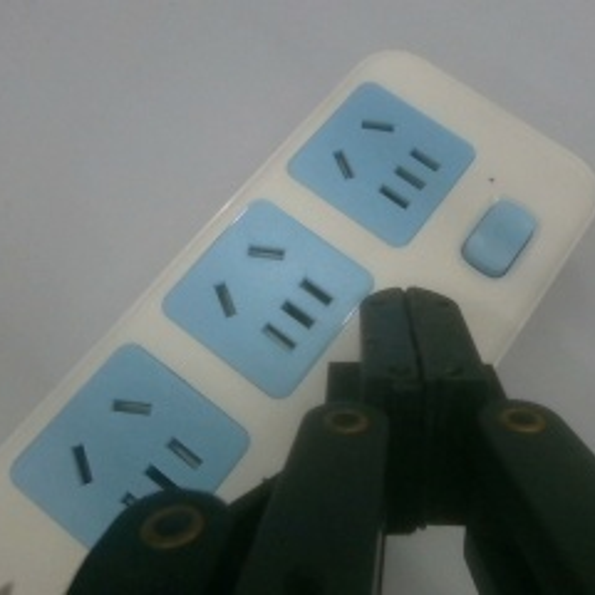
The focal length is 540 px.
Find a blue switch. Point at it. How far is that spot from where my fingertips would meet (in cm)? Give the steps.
Where the fingertips would meet: pixel (398, 328), depth: about 11.2 cm
Blue switch: pixel (497, 241), depth: about 11.5 cm
Forward = object depth - fingertip depth = 11.5 - 11.2 = 0.3 cm
Right of the fingertips: about 2.1 cm
Down from the fingertips: about -1.8 cm
Straight-line distance = sqrt(forward^2 + right^2 + down^2) = sqrt(0.3^2 + 2.1^2 + (-1.8)^2) = 2.8 cm
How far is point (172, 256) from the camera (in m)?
0.149
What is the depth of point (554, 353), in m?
0.149
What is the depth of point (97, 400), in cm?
10.6
